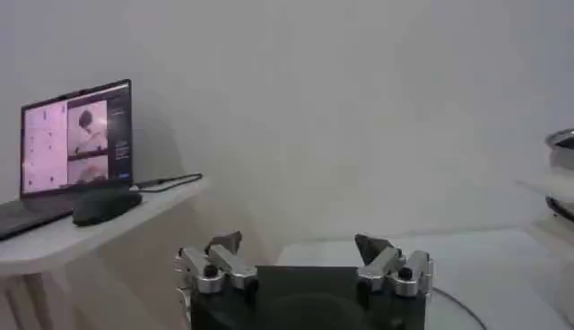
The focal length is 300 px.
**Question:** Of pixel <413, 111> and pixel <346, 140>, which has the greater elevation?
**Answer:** pixel <413, 111>

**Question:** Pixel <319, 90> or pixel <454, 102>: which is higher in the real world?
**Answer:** pixel <319, 90>

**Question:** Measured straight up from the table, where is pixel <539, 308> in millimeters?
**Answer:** 0 millimeters

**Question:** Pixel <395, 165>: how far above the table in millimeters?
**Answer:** 159 millimeters

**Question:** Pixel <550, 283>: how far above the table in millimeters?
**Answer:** 0 millimeters

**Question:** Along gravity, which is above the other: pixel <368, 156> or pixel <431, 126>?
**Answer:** pixel <431, 126>

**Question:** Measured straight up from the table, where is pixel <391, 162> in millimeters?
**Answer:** 165 millimeters

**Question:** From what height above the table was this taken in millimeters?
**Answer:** 313 millimeters

